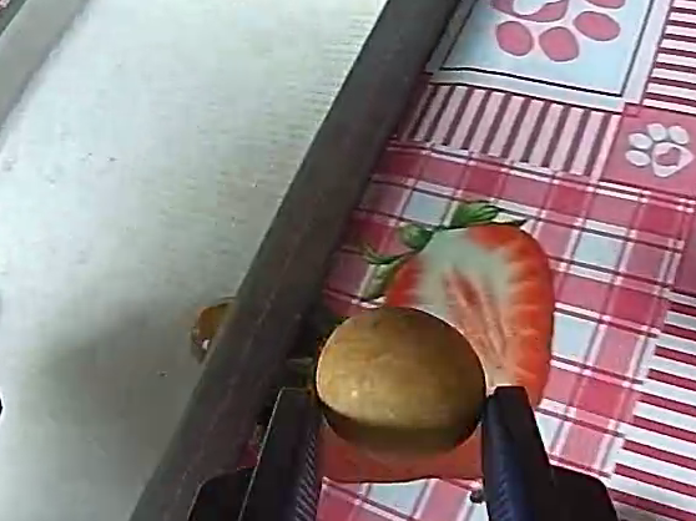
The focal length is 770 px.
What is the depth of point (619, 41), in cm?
23.7
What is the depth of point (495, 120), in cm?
23.6
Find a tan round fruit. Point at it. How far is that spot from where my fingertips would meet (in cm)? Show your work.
Where the fingertips would meet: at (402, 432), depth ~ 12.9 cm
Tan round fruit: at (399, 379), depth ~ 11.1 cm
Ahead = object depth - fingertip depth = 11.1 - 12.9 = -1.8 cm
Right of the fingertips ~ -0.1 cm
Down from the fingertips ~ -1.3 cm
Straight-line distance = sqrt(ahead**2 + right**2 + down**2) = sqrt((-1.8)**2 + (-0.1)**2 + (-1.3)**2) = 2.2 cm
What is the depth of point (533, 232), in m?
0.21
